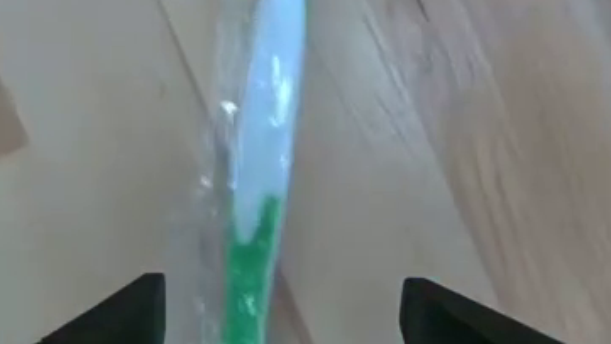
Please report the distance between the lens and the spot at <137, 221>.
about 130 millimetres
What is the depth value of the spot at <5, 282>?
about 128 millimetres
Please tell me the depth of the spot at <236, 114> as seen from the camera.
about 130 millimetres
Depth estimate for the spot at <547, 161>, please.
about 133 millimetres
